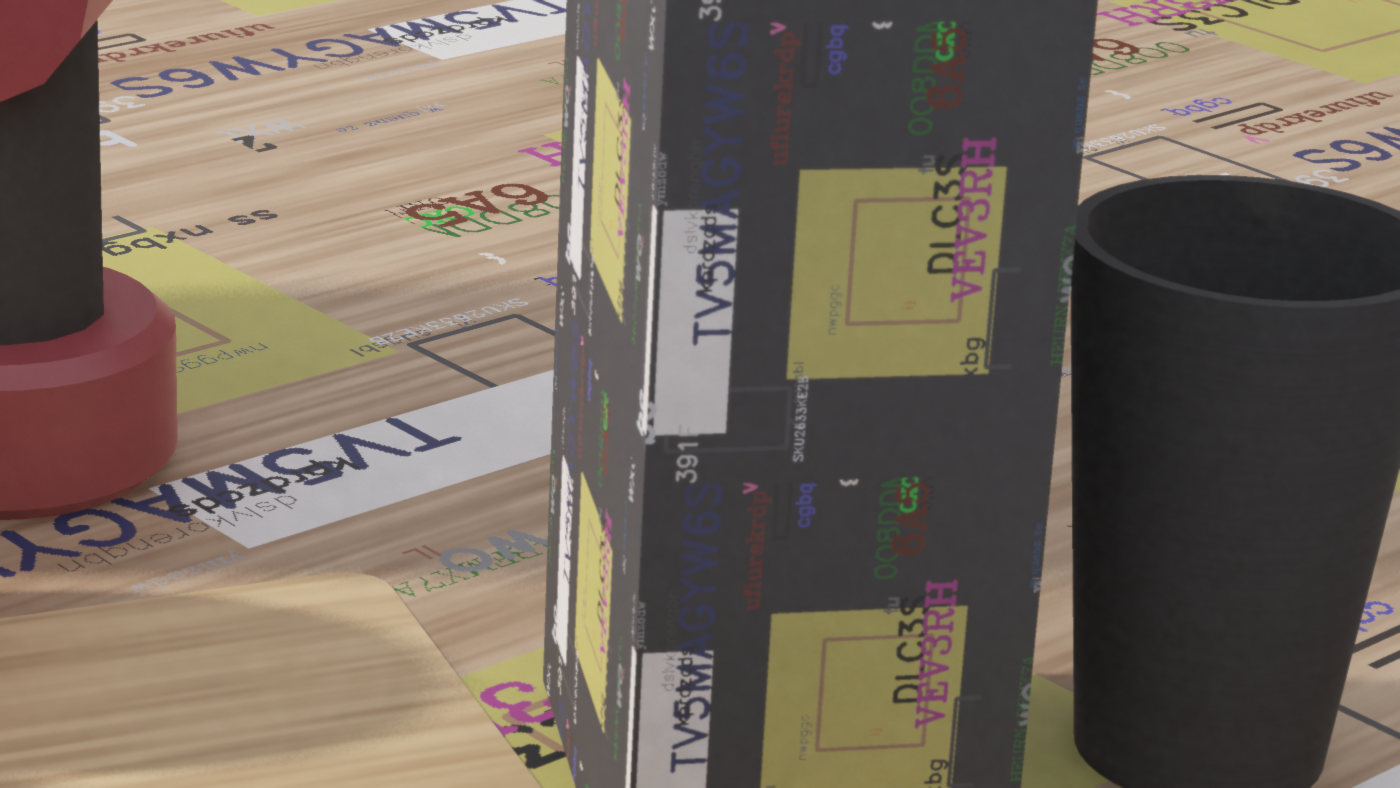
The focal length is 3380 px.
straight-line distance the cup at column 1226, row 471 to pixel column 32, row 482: 25.7 cm
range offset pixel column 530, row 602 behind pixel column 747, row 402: 15.2 cm
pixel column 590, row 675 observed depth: 59.2 cm
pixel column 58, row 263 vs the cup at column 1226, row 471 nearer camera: the cup at column 1226, row 471
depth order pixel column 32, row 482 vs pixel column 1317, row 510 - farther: pixel column 32, row 482
